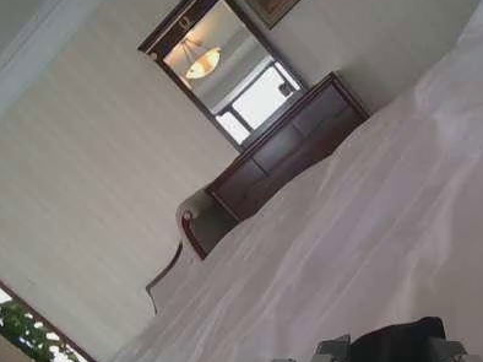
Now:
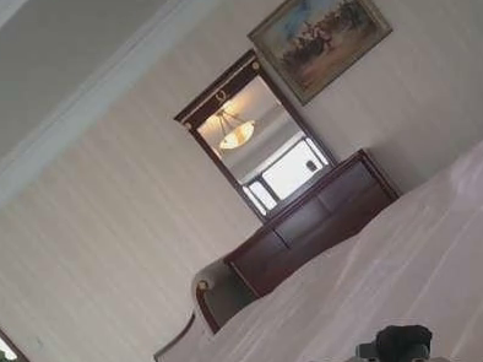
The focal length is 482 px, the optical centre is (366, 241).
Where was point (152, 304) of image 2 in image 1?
[138, 239]
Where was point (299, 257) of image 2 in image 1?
[278, 183]
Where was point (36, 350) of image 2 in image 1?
[29, 290]
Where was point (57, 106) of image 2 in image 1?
[11, 40]
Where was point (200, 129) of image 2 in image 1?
[166, 59]
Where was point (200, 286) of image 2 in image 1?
[185, 216]
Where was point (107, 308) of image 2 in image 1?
[93, 245]
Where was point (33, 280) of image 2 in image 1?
[15, 223]
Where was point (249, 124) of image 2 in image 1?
[214, 51]
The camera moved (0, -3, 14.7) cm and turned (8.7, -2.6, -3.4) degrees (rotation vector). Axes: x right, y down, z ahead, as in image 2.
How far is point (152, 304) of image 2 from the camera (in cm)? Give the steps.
Same point in image 1: (138, 239)
Lens distortion: small
Corrected for the turn = (138, 239) rotated by (-8.7, 2.6, 3.4) degrees = (161, 299)
Parallax in x = 161 - 152 = 9 px, too small to triangulate
Estimated depth ≈ 373.4 cm
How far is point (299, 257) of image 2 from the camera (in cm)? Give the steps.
Same point in image 1: (278, 183)
Lens distortion: small
Corrected for the turn = (278, 183) rotated by (-8.7, 2.6, 3.4) degrees = (302, 252)
Parallax in y = 252 - 257 = -5 px, too small to triangulate
Estimated depth ≈ 308.1 cm
